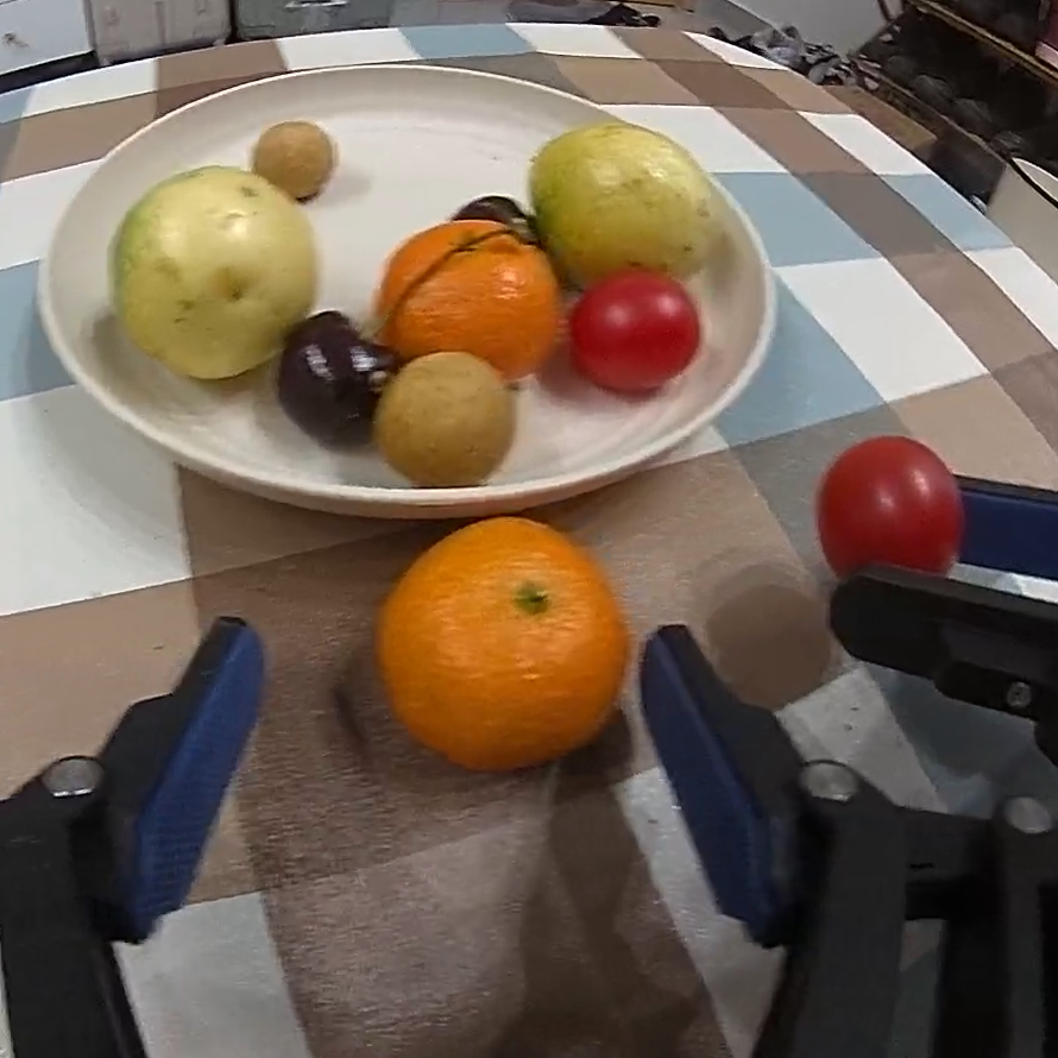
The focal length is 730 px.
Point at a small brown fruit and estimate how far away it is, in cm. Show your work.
Position in the image: (444, 419)
Opposite edges: (375, 419), (515, 419)
Size in the image = 515 - 375 = 140 px
Physical size ~ 3.3 cm
Depth = focal length * physical size / size in the image = 730 * 3.3 / 140 = 17.2 cm
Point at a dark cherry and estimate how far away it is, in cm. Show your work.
Position in the image: (332, 376)
Opposite edges: (307, 432), (353, 326)
Size in the image = sqrt((353 - 307)**2 + (432 - 326)**2) = 116 px
Physical size ~ 3.0 cm
Depth = focal length * physical size / size in the image = 730 * 3.0 / 116 = 18.9 cm
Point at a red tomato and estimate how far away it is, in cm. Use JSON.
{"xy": [886, 493], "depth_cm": 13.6}
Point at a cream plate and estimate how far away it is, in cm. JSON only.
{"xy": [423, 139], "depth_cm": 30.6}
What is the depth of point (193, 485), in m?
0.190
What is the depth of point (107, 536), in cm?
17.7
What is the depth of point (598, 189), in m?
0.208
